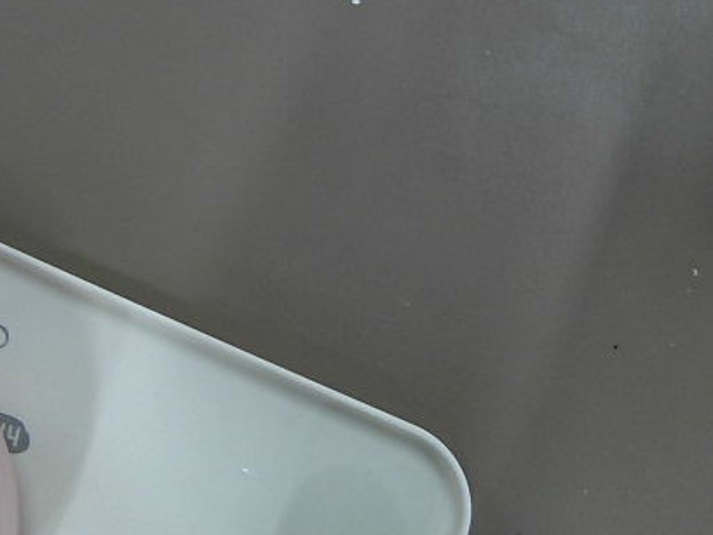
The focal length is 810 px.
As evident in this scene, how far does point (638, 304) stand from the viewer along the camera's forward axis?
0.34 m

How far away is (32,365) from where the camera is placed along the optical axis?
14.00 inches

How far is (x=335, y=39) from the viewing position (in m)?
0.35

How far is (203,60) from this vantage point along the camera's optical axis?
359mm

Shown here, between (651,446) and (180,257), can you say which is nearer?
(651,446)

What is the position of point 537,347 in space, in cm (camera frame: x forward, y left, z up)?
(33.7, -7.5, -3.3)

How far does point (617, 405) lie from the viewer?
0.33 m

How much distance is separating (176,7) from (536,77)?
16.2 cm

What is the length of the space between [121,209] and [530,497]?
0.21 metres

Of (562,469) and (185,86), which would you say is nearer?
(562,469)

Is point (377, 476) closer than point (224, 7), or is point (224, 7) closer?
point (377, 476)

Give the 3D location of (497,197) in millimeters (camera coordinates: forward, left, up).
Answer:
(343, -59, 29)

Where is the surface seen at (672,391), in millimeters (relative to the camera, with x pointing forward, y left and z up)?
(331, -127, -50)

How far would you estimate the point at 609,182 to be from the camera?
339 mm

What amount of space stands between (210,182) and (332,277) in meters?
0.07

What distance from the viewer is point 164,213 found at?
0.36 metres

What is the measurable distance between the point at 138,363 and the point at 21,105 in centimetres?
13.3

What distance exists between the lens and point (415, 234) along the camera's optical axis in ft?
1.13

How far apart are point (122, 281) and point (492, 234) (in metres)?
0.16

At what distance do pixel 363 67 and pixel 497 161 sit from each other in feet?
0.23

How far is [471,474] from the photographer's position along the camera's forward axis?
1.103 ft
